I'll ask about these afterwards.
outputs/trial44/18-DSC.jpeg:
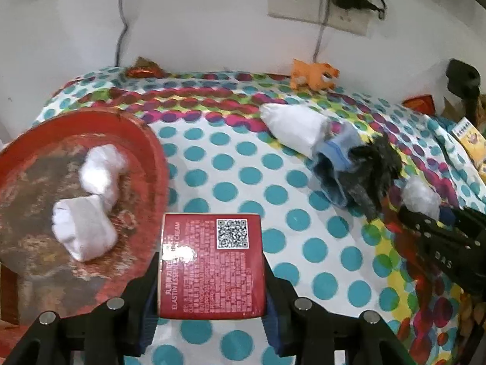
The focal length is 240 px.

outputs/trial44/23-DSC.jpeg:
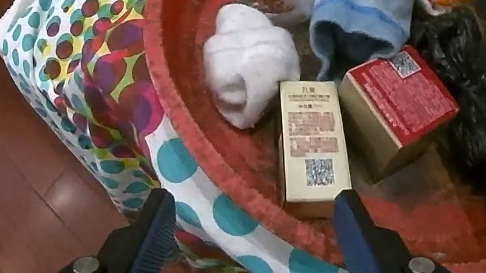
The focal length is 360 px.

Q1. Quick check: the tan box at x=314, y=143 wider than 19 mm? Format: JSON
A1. {"value": true}

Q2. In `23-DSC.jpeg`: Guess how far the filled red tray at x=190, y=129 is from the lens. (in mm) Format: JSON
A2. {"value_mm": 151}

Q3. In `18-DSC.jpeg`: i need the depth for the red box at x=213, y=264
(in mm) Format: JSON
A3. {"value_mm": 90}

